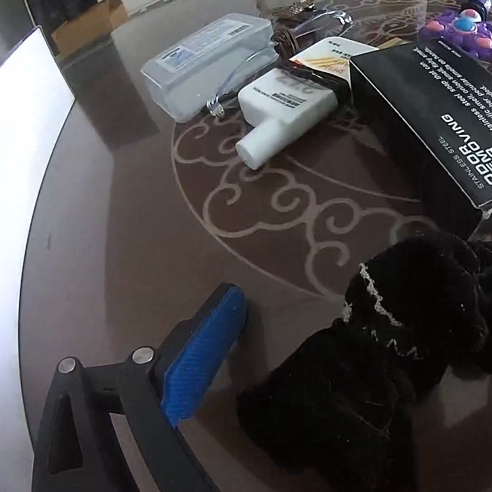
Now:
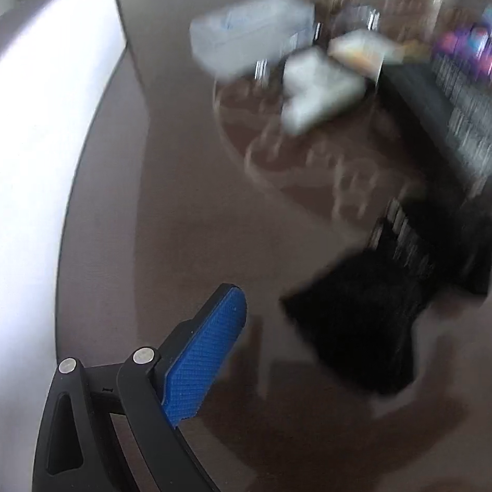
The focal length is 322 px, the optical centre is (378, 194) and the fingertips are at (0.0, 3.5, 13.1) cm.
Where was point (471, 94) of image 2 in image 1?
[468, 83]
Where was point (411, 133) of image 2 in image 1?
[399, 146]
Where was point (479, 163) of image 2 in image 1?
[489, 165]
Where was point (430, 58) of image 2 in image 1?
[410, 52]
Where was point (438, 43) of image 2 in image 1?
[421, 32]
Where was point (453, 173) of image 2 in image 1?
[457, 185]
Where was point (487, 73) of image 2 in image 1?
[485, 56]
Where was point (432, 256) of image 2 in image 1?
[418, 326]
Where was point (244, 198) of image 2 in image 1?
[205, 257]
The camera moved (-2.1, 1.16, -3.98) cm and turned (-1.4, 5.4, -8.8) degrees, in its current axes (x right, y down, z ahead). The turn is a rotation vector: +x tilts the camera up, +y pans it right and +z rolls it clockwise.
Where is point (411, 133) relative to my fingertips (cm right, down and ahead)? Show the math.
In image 1: (399, 146)
Lens distortion: small
With the camera's turn undone = (399, 146) rotated by (1.4, -5.4, 8.8) degrees = (376, 140)
Parallax in x = 376 - 411 = -35 px
Pixels from centre = 376 - 378 = -2 px
Depth = (focal length × move right - pixels from centre × move ahead) / parallax = (322 × (-2.1) - (-2) × (-3.98)) / (-35) = (-676.2 - 7.96) / (-35) = -684.16 / (-35) = 19.5 cm
Right of the camera = (x - centre x) × depth / focal length = (411 - 378) × 19.5 / 322 = 2.0 cm
Down from the camera = (y - centre y) × depth / focal length = (133 - 194) × 19.5 / 322 = -3.7 cm
Offset = (right, down, depth) - fingertips = (2.0, -3.7, 19.5) - (0.0, 3.5, 13.1) = (2.0, -7.2, 6.4) cm
Between the fingers? no
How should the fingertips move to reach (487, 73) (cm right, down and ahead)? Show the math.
In image 1: (485, 56)
Lens distortion: too large to triangulate
Estimated depth ≈ 25.3 cm
Right of the camera ≈ 9.4 cm
Down from the camera ≈ -10.5 cm
Offset = (right, down, depth) - fingertips = (9.4, -10.5, 25.3) - (0.0, 3.5, 13.1) = (9.4, -14.0, 12.2) cm
Between the fingers? no
